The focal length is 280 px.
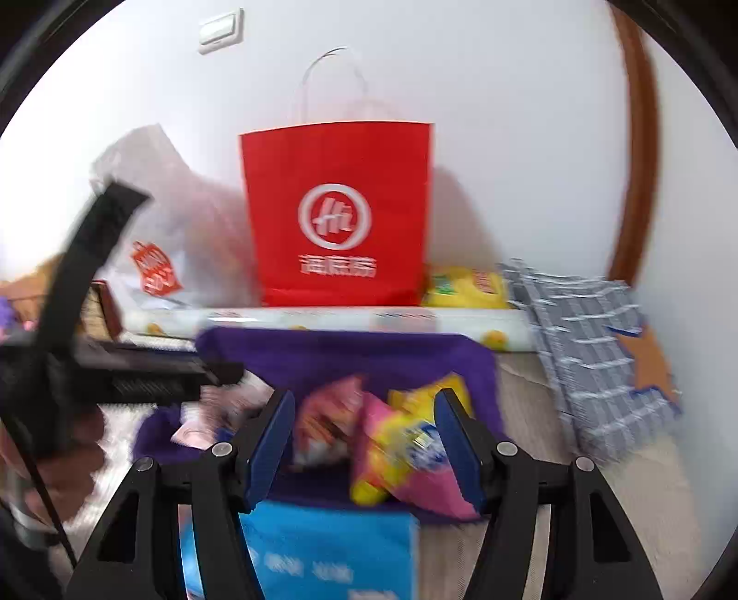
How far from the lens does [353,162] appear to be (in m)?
0.280

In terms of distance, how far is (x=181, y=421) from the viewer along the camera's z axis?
9.04 inches

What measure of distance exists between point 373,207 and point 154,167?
0.967ft

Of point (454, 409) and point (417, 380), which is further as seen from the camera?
point (417, 380)

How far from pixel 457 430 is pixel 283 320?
0.289 m

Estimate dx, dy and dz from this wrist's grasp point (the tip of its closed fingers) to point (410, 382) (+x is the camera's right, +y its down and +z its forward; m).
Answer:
(0.050, 0.031, 0.178)

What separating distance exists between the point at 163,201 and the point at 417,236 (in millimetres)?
328

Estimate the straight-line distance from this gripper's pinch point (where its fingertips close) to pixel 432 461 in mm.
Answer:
80

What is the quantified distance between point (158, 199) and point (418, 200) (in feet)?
1.067

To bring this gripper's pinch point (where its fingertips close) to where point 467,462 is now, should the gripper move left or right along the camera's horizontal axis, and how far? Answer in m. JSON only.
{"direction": "right", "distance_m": 0.031}

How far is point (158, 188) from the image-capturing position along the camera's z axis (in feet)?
0.858

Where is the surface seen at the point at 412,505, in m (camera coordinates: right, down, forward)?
(0.033, 0.128, 0.165)

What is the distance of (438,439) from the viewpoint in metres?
0.175

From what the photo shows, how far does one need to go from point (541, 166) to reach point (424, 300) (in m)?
0.325

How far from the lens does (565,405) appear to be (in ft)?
0.797

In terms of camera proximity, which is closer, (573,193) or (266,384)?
(266,384)

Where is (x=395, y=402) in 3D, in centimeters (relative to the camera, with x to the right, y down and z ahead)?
(3.1, 8.3, 27.9)

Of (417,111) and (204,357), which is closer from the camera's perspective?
(204,357)

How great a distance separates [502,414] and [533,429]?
0.134 ft

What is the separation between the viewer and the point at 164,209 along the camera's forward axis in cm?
27.7

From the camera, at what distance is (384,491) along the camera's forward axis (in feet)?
0.573

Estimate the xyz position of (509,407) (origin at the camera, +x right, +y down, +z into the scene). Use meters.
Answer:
(0.164, 0.098, 0.279)

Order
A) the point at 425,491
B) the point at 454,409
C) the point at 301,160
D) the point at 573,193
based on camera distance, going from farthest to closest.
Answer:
the point at 573,193
the point at 301,160
the point at 425,491
the point at 454,409

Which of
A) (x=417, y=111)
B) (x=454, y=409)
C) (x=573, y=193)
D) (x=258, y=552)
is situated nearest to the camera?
(x=454, y=409)

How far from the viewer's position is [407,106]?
33.8cm

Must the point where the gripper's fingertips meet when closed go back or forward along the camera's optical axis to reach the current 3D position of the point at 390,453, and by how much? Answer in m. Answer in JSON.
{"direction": "forward", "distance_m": 0.045}

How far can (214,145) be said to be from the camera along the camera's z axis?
0.373 meters
